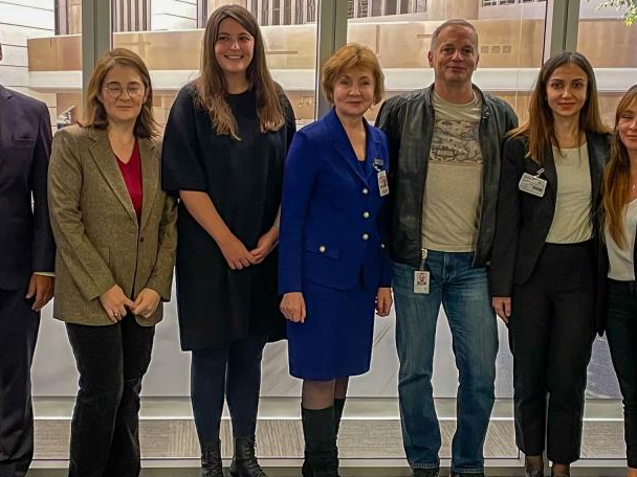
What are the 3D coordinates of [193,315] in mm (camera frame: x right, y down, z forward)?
(-433, 265, 2805)

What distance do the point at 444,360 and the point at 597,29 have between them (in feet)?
4.94

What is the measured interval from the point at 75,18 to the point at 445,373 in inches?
84.6

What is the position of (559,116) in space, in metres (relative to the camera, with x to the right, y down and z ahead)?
(0.84, -0.43, 2.92)

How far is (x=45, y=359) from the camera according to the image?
11.2ft

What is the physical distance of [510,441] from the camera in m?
3.63

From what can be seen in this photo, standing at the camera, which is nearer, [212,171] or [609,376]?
[212,171]

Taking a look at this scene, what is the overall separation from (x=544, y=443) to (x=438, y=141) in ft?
3.87

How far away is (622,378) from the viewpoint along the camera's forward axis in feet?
10.0

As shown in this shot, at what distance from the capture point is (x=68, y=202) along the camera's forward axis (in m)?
2.63

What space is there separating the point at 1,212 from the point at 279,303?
3.30 ft

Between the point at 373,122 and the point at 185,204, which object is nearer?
the point at 185,204

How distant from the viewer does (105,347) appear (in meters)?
2.69

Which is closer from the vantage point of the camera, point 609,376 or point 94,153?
point 94,153

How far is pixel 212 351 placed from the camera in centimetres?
290

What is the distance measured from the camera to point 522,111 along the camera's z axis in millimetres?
3349

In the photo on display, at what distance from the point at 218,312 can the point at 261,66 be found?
2.82 feet

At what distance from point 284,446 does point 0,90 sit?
1840 millimetres

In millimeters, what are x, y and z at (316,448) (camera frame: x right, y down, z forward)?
(-10, 742, 2932)

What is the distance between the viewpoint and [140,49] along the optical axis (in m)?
3.13

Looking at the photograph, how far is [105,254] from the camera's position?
8.81 feet
